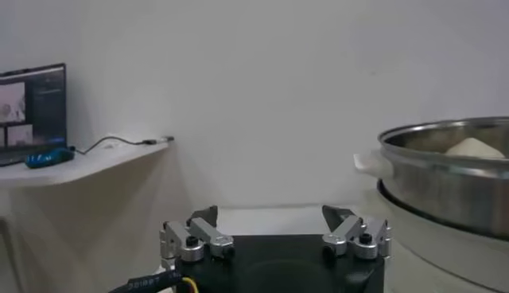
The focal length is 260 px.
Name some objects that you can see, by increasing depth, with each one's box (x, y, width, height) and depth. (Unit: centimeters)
stainless steel steamer basket: [356, 117, 153, 123]; 23.6 cm
white electric cooker: [354, 117, 155, 175]; 25.5 cm
blue computer mouse: [25, 147, 50, 22]; 49.9 cm
black laptop: [0, 64, 67, 102]; 73.4 cm

